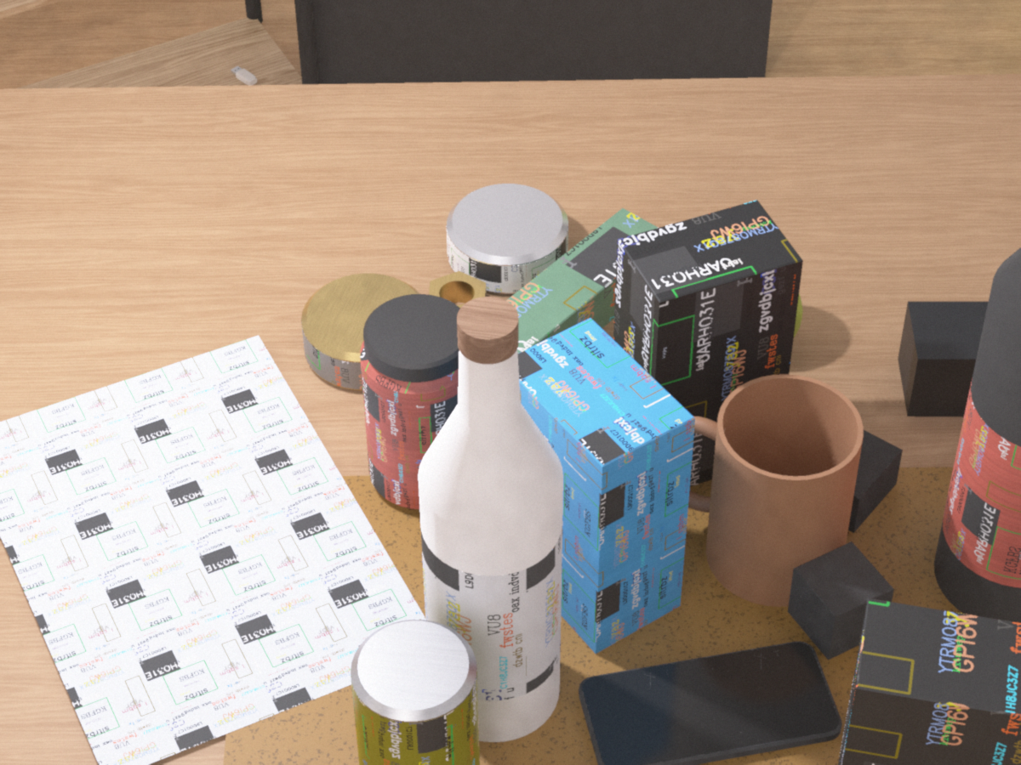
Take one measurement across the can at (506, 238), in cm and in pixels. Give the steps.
Real size ≈ 8.3 cm
Edge pixels: (447, 238), (567, 238)
Apparent size = 567 - 447 = 120 px
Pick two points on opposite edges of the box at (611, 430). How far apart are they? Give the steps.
Real size ≈ 19.1 cm
Edge pixels: (590, 318), (648, 623)
Apparent size = √((648 - 590)² + (623 - 318)²) = 310 px
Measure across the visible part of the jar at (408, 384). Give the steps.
Real size ≈ 13.8 cm
Edge pixels: (407, 506), (410, 294)
Apparent size = √((410 - 407)² + (506 - 294)²) = 212 px
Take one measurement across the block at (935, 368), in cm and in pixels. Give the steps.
Real size ≈ 7.6 cm
Edge pixels: (928, 416), (947, 302)
Apparent size = √((947 - 928)² + (416 - 302)²) = 116 px
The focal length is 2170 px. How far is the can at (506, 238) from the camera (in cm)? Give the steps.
Distance = focal length · real size / apparent size = 2170 · 8.3 / 120 = 150.1 cm
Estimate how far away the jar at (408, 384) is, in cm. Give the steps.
Distance = focal length · real size / apparent size = 2170 · 13.8 / 212 = 141.3 cm
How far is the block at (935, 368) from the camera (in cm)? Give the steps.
Distance = focal length · real size / apparent size = 2170 · 7.6 / 116 = 142.2 cm
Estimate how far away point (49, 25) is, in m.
2.916
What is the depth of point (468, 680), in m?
1.125
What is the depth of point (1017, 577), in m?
1.263
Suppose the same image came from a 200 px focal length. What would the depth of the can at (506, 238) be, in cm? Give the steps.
Distance = focal length · real size / apparent size = 200 · 8.3 / 120 = 13.8 cm
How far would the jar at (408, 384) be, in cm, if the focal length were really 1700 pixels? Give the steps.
Distance = focal length · real size / apparent size = 1700 · 13.8 / 212 = 110.7 cm
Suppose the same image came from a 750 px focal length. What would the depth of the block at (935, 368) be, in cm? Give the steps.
Distance = focal length · real size / apparent size = 750 · 7.6 / 116 = 49.1 cm
